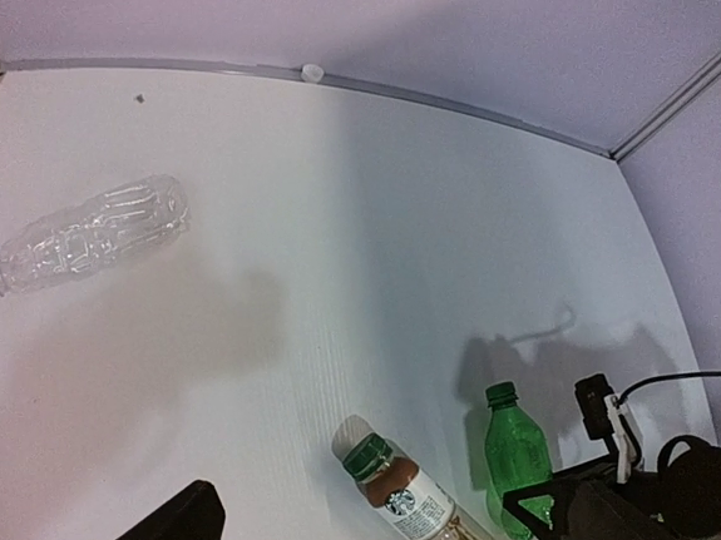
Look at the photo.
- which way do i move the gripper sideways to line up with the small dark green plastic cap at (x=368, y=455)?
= left
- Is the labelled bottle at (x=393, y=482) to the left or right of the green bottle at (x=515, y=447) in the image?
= left
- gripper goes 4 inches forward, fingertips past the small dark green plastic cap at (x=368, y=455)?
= No
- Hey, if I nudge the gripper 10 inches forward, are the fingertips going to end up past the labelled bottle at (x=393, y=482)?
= Yes
